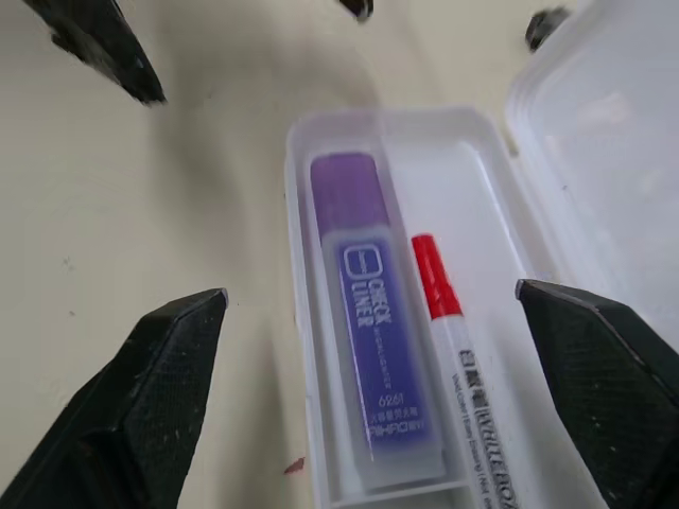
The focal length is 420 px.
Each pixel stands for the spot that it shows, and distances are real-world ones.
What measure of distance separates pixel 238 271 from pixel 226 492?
0.072m

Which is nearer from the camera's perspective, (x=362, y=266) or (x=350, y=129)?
(x=362, y=266)

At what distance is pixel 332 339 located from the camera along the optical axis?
14.4 centimetres

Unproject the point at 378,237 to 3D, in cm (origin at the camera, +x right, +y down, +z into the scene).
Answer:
(1.6, -0.6, 15.4)

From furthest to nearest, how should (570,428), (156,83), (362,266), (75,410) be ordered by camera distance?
(362,266) > (156,83) > (570,428) > (75,410)

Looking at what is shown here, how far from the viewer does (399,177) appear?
0.184 meters

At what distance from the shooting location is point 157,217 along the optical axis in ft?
0.540

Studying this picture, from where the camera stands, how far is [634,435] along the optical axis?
63 millimetres

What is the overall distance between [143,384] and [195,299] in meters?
0.029

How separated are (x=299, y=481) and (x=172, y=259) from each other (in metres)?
0.089

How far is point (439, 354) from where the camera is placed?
0.139 meters

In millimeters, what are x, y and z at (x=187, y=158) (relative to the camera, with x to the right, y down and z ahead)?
(-63, -41, 180)

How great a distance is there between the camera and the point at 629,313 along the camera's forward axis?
73mm

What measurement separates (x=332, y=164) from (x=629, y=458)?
0.438 ft

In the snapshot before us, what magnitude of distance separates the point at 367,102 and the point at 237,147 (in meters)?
0.069

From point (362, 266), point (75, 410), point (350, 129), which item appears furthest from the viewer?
point (350, 129)

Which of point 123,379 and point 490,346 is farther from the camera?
point 490,346

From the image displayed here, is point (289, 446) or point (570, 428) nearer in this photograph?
point (570, 428)

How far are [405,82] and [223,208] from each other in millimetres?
118

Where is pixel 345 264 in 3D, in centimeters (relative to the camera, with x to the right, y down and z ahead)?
(0.4, 0.4, 14.8)

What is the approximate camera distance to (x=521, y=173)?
7.01 inches

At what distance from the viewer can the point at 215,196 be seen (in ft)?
0.563

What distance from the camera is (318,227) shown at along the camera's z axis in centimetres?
16.0
